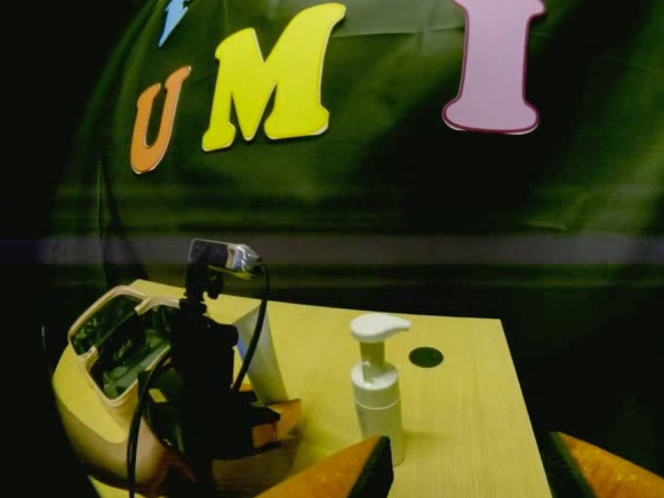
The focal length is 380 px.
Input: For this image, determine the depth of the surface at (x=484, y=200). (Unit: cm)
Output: 66 centimetres.
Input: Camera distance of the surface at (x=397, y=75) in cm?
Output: 62 centimetres.
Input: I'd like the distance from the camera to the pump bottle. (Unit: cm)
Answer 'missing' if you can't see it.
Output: 33 centimetres.
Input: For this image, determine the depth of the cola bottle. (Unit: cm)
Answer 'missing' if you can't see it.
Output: missing
